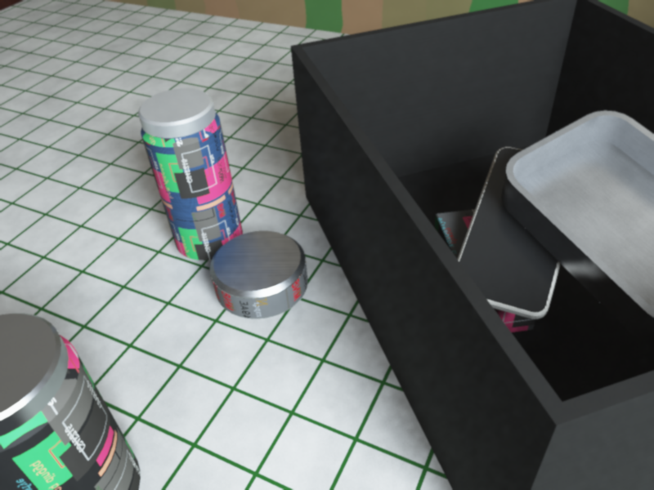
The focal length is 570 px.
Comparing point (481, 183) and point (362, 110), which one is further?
point (481, 183)

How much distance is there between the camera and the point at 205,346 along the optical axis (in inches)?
19.00

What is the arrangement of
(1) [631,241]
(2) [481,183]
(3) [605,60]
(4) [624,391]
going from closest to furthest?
(4) [624,391], (1) [631,241], (3) [605,60], (2) [481,183]

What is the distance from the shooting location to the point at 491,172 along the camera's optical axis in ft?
1.54

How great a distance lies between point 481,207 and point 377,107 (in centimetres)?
17.7

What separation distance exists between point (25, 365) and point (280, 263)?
9.54 inches

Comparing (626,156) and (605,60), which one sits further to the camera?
(605,60)

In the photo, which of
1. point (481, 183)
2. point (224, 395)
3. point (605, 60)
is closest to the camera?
point (224, 395)

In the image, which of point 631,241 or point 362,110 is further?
point 362,110

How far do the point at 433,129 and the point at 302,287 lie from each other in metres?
0.24

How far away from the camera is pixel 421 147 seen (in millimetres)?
625

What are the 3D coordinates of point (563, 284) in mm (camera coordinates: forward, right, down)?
(508, 209, 35)

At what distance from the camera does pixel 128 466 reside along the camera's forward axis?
1.223ft

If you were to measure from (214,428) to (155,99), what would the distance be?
0.27 metres

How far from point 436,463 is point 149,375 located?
23.3 cm

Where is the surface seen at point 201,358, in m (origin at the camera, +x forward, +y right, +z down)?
(0.474, -0.103, 0.093)

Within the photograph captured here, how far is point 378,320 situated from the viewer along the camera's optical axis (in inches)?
17.99

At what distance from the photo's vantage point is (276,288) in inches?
18.97

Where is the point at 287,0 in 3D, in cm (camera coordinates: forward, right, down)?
(96.1, -6.6, -40.9)

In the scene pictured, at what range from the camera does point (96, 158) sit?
0.71m

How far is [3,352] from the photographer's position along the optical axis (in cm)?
29.9

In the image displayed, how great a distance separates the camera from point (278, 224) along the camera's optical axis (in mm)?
595

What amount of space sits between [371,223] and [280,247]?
13.2cm
